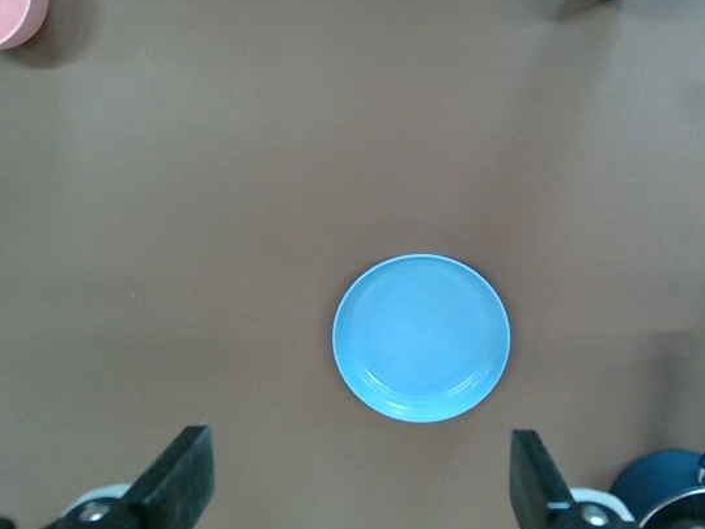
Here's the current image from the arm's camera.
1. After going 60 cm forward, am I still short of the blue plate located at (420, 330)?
No
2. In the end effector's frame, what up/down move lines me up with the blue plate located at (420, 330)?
Down: 7.3 cm
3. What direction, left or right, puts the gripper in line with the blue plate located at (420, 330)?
right
